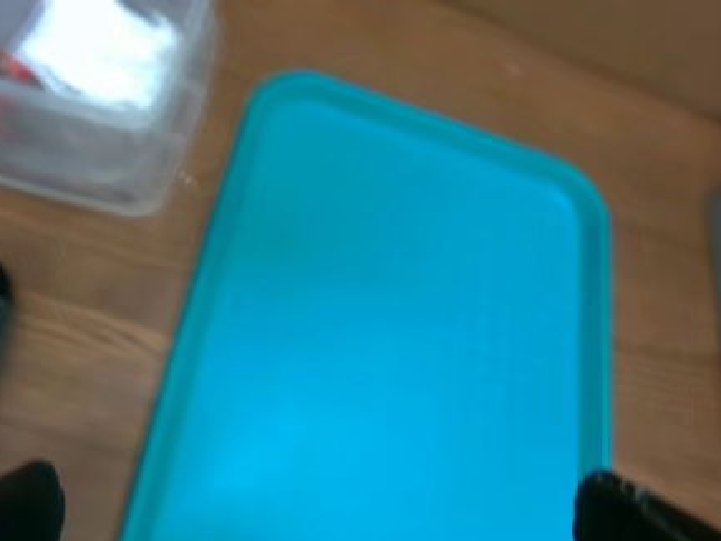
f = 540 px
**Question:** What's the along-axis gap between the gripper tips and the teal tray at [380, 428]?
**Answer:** roughly 8.1 in

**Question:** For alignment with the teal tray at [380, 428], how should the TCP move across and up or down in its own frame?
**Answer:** right 1.5 in / down 6.1 in

